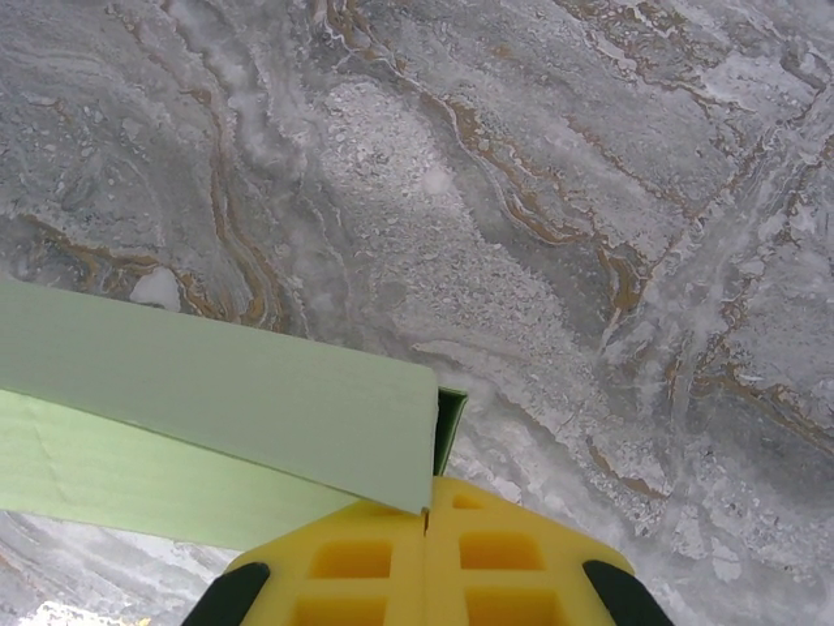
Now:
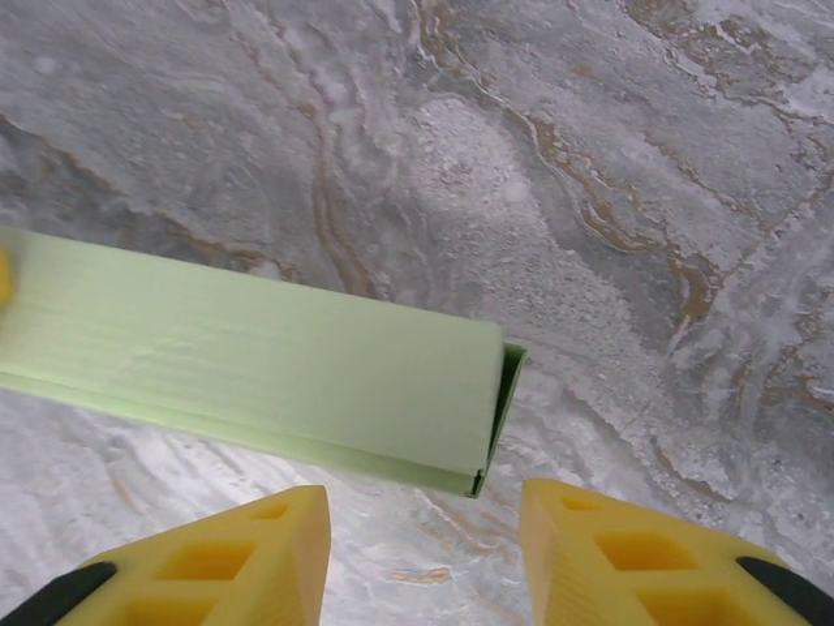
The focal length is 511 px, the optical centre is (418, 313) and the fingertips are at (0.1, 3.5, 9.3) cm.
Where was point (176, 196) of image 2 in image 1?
[47, 195]
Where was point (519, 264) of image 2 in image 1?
[443, 260]
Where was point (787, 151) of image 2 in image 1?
[707, 137]
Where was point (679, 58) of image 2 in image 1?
[599, 40]
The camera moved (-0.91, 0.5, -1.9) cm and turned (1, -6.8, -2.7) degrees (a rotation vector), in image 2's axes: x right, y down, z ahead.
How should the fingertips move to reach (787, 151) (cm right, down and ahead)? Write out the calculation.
In image 1: (707, 137)
Lens distortion: small, but the parallax is too slight for a reliable depth
Depth ≈ 24.0 cm
Right of the camera ≈ 17.6 cm
Down from the camera ≈ -7.7 cm
From the fingertips = (right, down, depth) − fingertips = (17.6, -7.7, 24.0) − (0.1, 3.5, 9.3) = (17.5, -11.2, 14.7) cm
Between the fingers? no
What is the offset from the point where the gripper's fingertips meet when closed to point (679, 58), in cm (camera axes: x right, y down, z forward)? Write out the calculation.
In image 1: (599, 40)
Lens distortion: small
With the camera's turn undone = (599, 40) rotated by (-1, 6.8, 2.7) degrees = (682, 48)
Disparity in y = 48 − 58 = -10 px
Pixels from centre = 48 − 313 = -265 px
Depth = (focal length × move down − pixels from centre × move ahead) / disparity = (511 × 0.5 − (-265) × (-1.9)) / (-10) = (255.5 − 503.5) / (-10) = -248 / (-10) = 24.8 cm
Right of the camera ≈ 12.8 cm
Down from the camera ≈ -12.6 cm
From the fingertips = (right, down, depth) − fingertips = (12.8, -12.6, 24.8) − (0.1, 3.5, 9.3) = (12.7, -16.1, 15.5) cm
Between the fingers? no
